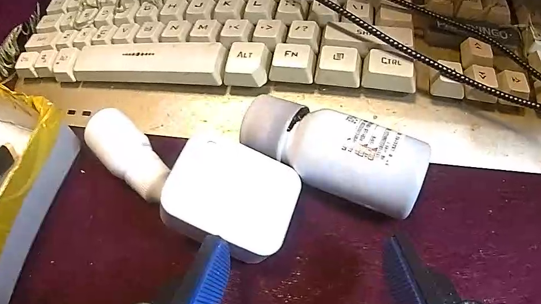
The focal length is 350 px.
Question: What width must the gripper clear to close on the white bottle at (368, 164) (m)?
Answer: 0.031 m

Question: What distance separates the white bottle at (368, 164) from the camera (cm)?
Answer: 12.7 cm

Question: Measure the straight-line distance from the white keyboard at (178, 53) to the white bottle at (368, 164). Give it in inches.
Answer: 4.7 in

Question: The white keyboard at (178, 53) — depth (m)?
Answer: 0.178 m

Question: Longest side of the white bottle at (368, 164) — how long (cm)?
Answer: 7.7 cm

